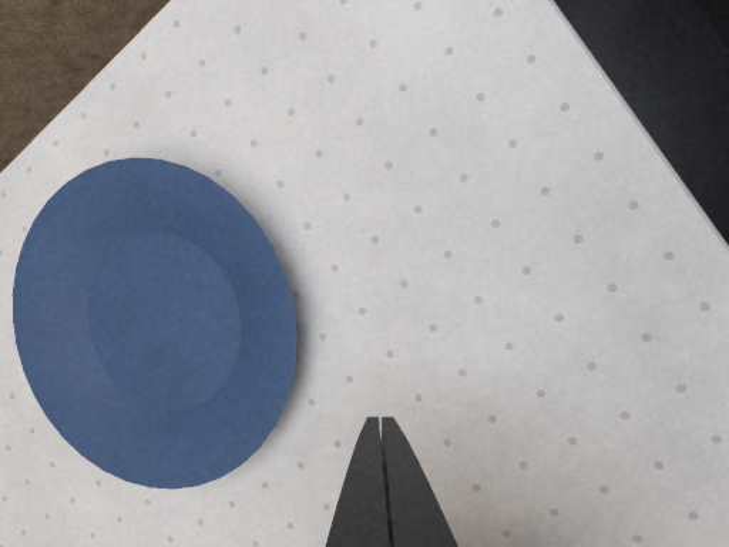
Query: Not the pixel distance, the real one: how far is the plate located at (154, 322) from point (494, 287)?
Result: 17.9 centimetres.
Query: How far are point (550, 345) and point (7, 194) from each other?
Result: 31.0 centimetres.
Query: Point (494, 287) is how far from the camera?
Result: 22.1 centimetres.
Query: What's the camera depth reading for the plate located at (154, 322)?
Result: 26.7 centimetres.
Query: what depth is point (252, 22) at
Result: 23.9 centimetres.
